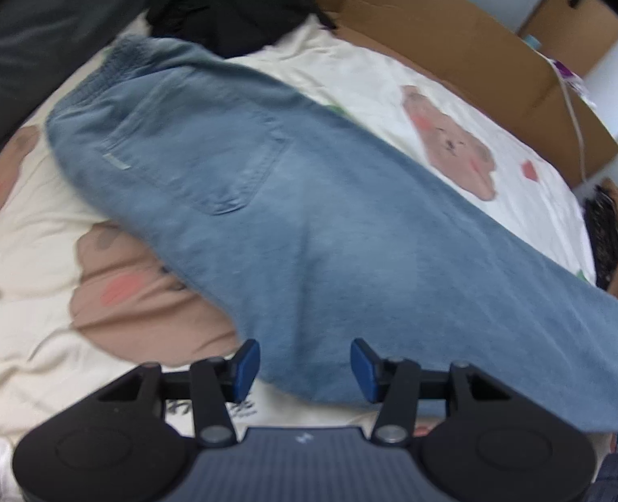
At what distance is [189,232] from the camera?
23.2 centimetres

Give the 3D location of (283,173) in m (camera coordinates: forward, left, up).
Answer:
(0.294, 0.025, 0.078)

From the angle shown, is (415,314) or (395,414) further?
(415,314)

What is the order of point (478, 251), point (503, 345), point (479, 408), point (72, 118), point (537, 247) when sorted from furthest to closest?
point (537, 247) > point (478, 251) > point (503, 345) > point (72, 118) > point (479, 408)

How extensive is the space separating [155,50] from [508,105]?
0.70 metres

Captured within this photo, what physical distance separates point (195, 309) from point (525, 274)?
416mm

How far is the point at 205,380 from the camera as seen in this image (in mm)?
80

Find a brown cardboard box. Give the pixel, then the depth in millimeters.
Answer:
[488, 59], 473 millimeters

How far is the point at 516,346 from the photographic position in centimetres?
28.1

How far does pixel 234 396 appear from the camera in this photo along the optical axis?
87 millimetres

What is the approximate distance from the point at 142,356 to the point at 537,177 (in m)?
0.77

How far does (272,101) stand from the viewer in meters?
0.33

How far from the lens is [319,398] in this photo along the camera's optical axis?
217mm

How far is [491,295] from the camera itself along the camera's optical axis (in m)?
0.30

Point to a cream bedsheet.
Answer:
(371, 84)

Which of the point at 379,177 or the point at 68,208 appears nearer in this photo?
the point at 68,208

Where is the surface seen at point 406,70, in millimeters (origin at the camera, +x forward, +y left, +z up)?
(517, -205, 380)

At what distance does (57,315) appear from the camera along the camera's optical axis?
193mm

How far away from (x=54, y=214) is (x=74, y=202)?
2.7cm
